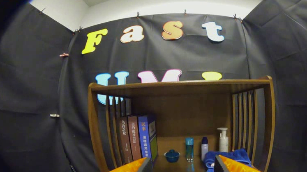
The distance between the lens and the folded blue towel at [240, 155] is 35.5 cm.
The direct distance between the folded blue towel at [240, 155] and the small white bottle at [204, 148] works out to 17.1 cm.
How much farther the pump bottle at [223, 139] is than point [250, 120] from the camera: 10.7 cm.
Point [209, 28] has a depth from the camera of 111.8 cm.
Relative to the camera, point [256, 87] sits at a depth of 35.6 cm.
